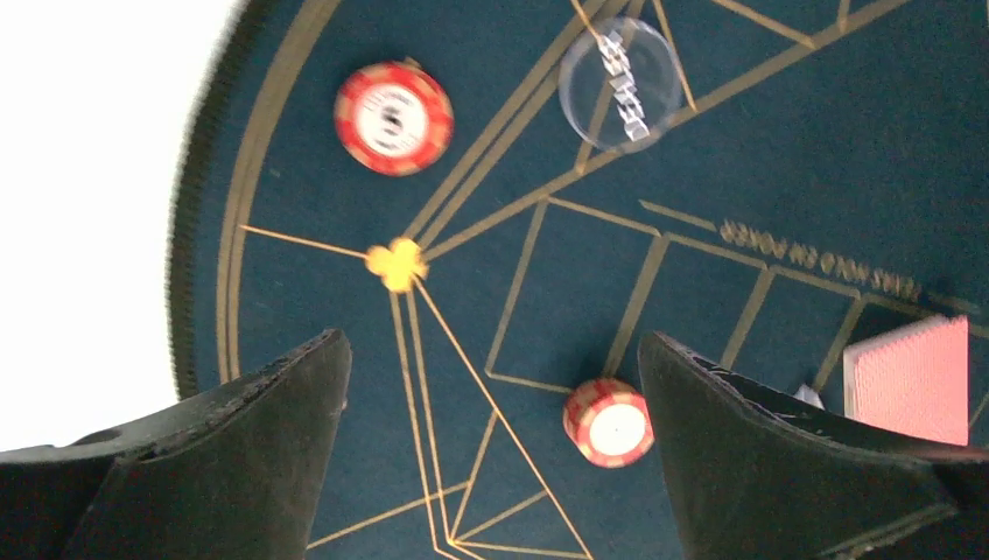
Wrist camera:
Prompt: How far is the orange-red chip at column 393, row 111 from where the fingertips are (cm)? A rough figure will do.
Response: 10 centimetres.

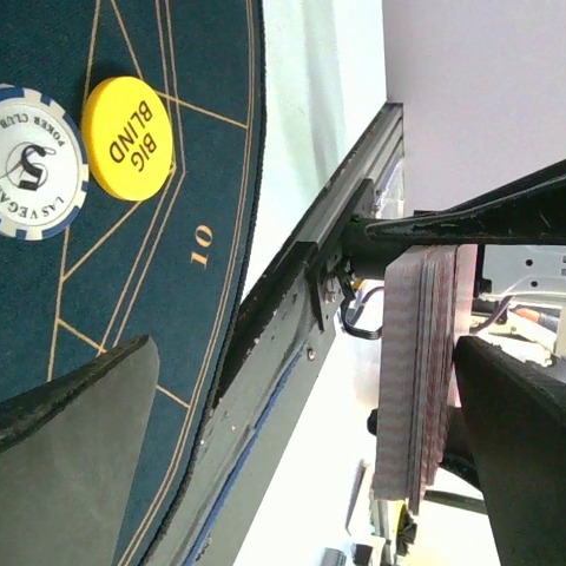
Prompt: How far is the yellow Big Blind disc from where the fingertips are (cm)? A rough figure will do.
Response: 12 centimetres.

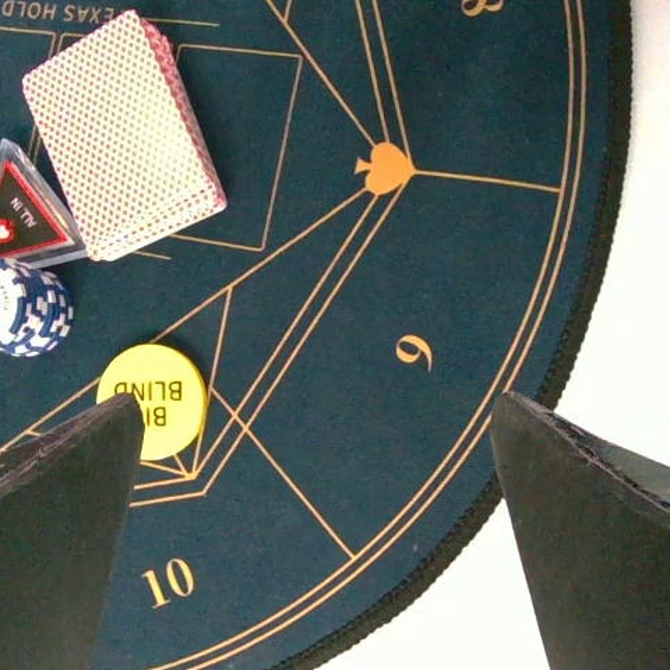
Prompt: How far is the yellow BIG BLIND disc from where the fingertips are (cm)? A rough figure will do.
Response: 13 centimetres.

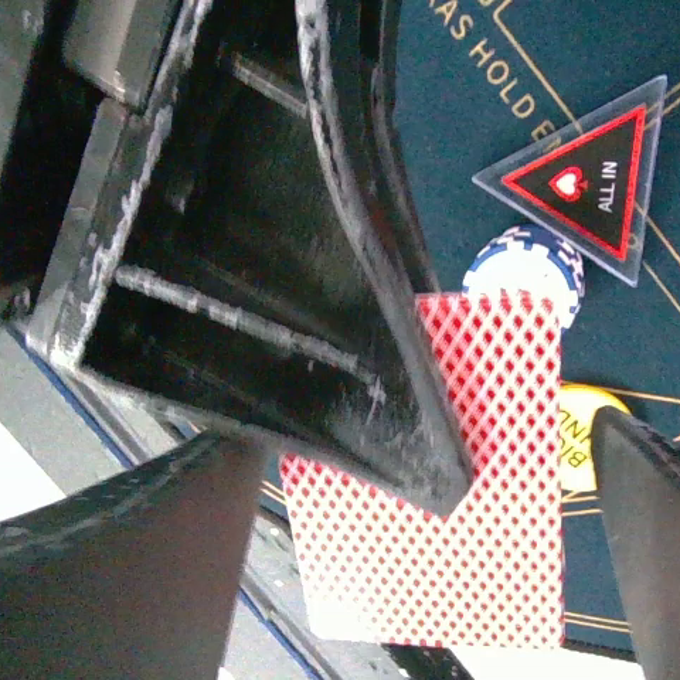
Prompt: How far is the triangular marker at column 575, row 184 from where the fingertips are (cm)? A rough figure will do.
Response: 11 centimetres.

